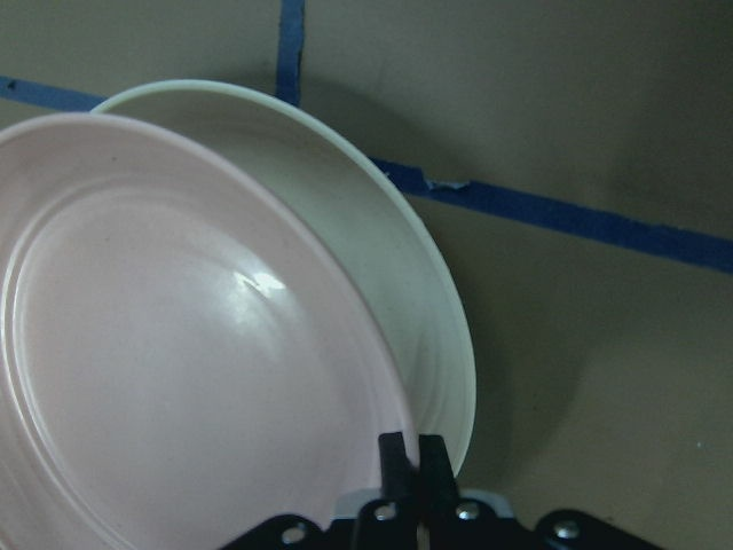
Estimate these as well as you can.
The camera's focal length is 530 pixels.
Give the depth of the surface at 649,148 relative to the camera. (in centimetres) 15.5 centimetres.
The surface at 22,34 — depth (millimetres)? 228 millimetres.
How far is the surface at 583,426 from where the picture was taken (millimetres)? 192 millimetres.
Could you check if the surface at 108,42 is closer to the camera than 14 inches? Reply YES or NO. YES.
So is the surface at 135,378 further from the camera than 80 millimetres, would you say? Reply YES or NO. YES.
